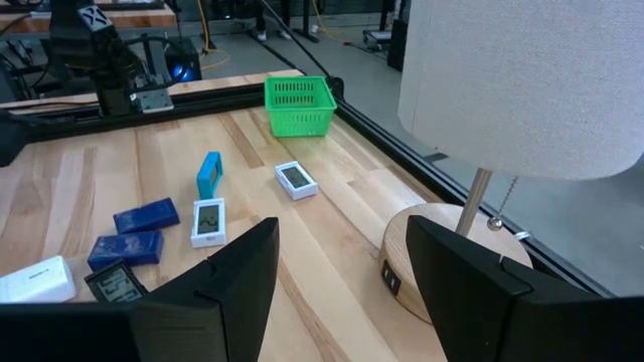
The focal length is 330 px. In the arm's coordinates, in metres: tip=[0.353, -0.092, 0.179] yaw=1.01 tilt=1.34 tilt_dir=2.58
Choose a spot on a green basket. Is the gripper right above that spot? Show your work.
Green basket: at (292, 112)
Spot straight below the gripper: below the picture
Gap right in the picture ≈ -0.053 m
Gap up in the picture ≈ 0.414 m
Picture right, in the arm's axes = (cos(yaw), sin(yaw)) = (cos(1.01), sin(1.01)) = (0.532, 0.847)
Picture up, in the arm's axes = (-sin(yaw), cos(yaw)) = (-0.847, 0.532)
Move = gap right × picture right + gap up × picture up = -0.053 × (0.532, 0.847) + 0.414 × (-0.847, 0.532) = (-0.379, 0.175) m
Goal = tip + move = (0.353, -0.092) + (-0.379, 0.175) = (-0.026, 0.083) m
Length of the move = √((-0.379)² + 0.175²) = 0.417 m
Lined up (within 0.02 m)? 0.417 ≥ 0.02, so no
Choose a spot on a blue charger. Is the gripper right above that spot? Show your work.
Blue charger: at (211, 171)
Spot straight below the gripper: below the picture
Gap right in the picture ≈ -0.147 m
Gap up in the picture ≈ 0.269 m
Picture right, in the arm's axes = (cos(yaw), sin(yaw)) = (cos(1.01), sin(1.01)) = (0.532, 0.847)
Picture up, in the arm's axes = (-sin(yaw), cos(yaw)) = (-0.847, 0.532)
Move = gap right × picture right + gap up × picture up = -0.147 × (0.532, 0.847) + 0.269 × (-0.847, 0.532) = (-0.306, 0.019) m
Goal = tip + move = (0.353, -0.092) + (-0.306, 0.019) = (0.047, -0.073) m
Length of the move = √((-0.306)² + 0.019²) = 0.307 m
Lined up (within 0.02 m)? 0.307 ≥ 0.02, so no
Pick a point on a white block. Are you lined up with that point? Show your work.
White block: at (213, 237)
Spot straight below the gripper: below the picture
Gap right in the picture ≈ -0.123 m
Gap up in the picture ≈ 0.173 m
Picture right, in the arm's axes = (cos(yaw), sin(yaw)) = (cos(1.01), sin(1.01)) = (0.532, 0.847)
Picture up, in the arm's axes = (-sin(yaw), cos(yaw)) = (-0.847, 0.532)
Move = gap right × picture right + gap up × picture up = -0.123 × (0.532, 0.847) + 0.173 × (-0.847, 0.532) = (-0.212, -0.012) m
Goal = tip + move = (0.353, -0.092) + (-0.212, -0.012) = (0.141, -0.104) m
Length of the move = √((-0.212)² + (-0.012)²) = 0.212 m
Lined up (within 0.02 m)? 0.212 ≥ 0.02, so no
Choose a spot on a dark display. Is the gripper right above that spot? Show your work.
Dark display: at (208, 211)
Spot straight below the gripper: below the picture
Gap right in the picture ≈ -0.138 m
Gap up in the picture ≈ 0.212 m
Picture right, in the arm's axes = (cos(yaw), sin(yaw)) = (cos(1.01), sin(1.01)) = (0.532, 0.847)
Picture up, in the arm's axes = (-sin(yaw), cos(yaw)) = (-0.847, 0.532)
Move = gap right × picture right + gap up × picture up = -0.138 × (0.532, 0.847) + 0.212 × (-0.847, 0.532) = (-0.253, -0.004) m
Goal = tip + move = (0.353, -0.092) + (-0.253, -0.004) = (0.100, -0.096) m
Length of the move = √((-0.253)² + (-0.004)²) = 0.253 m
Lined up (within 0.02 m)? 0.253 ≥ 0.02, so no
